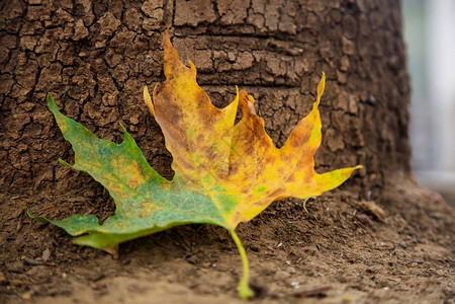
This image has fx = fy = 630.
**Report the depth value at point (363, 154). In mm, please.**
around 384 millimetres

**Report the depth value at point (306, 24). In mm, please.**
around 363 millimetres

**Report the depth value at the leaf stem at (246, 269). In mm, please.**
around 263 millimetres

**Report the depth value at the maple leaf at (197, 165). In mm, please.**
around 303 millimetres

